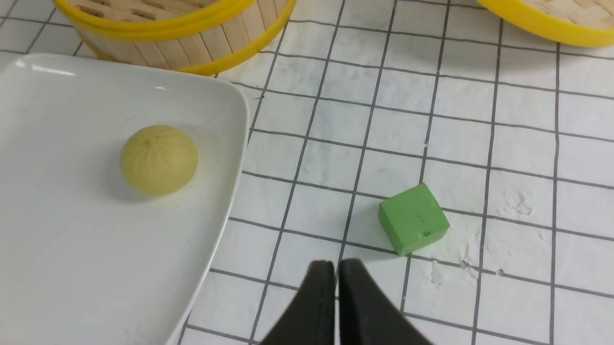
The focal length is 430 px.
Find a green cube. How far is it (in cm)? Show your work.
Location: (412, 217)
Opposite edges: (400, 193), (426, 245)
Apparent size = sqrt((426 - 400)**2 + (245 - 193)**2) = 58 px
Real size ~ 3.9 cm
Distance = focal length * real size / apparent size = 430 * 3.9 / 58 = 28.9 cm
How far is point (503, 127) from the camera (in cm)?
34.8
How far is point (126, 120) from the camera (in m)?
0.370
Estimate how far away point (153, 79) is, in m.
0.375
